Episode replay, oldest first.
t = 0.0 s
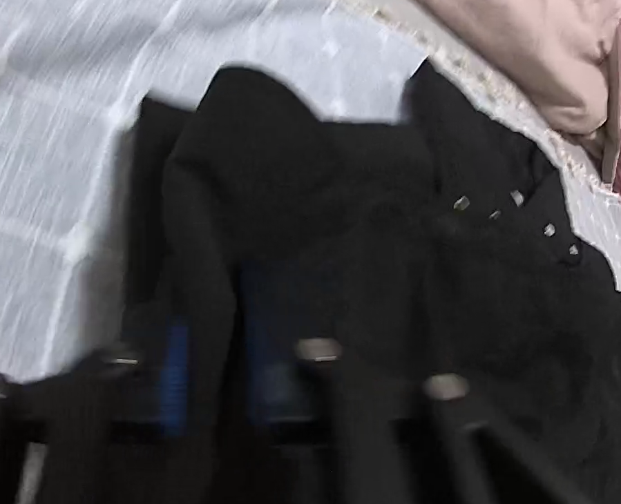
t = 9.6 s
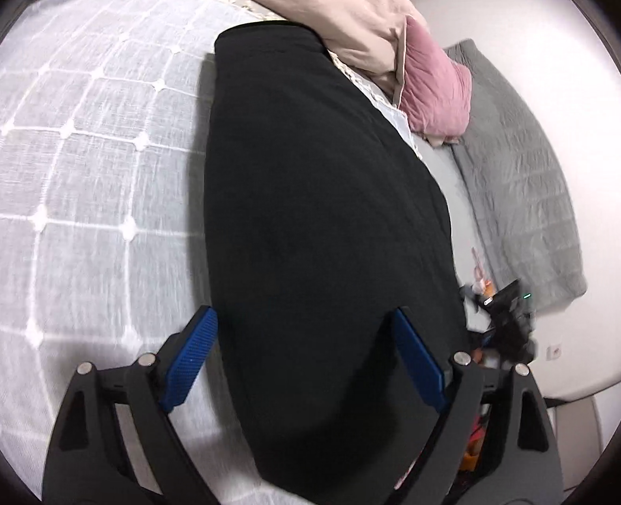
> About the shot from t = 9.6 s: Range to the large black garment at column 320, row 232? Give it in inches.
About 4.6 inches from the camera.
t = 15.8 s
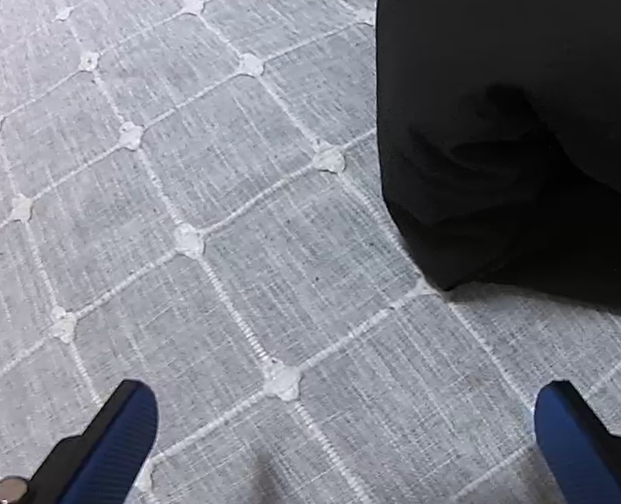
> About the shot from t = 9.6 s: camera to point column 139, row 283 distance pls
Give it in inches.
About 3.9 inches from the camera.
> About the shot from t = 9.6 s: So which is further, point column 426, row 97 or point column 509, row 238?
Point column 509, row 238 lies farther out.
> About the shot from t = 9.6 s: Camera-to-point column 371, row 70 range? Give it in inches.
Roughly 20.4 inches.
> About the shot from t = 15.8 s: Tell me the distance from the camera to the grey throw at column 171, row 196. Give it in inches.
The depth is 8.5 inches.
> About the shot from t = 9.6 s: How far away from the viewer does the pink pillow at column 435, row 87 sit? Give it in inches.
Depth: 22.5 inches.
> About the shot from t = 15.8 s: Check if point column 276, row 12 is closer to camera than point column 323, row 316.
No.
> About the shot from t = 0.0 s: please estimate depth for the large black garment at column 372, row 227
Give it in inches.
Maybe 8.2 inches.
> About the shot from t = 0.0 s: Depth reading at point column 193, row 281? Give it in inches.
That's 4.4 inches.
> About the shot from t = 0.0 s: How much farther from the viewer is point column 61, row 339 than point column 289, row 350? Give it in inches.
1.5 inches, approximately.
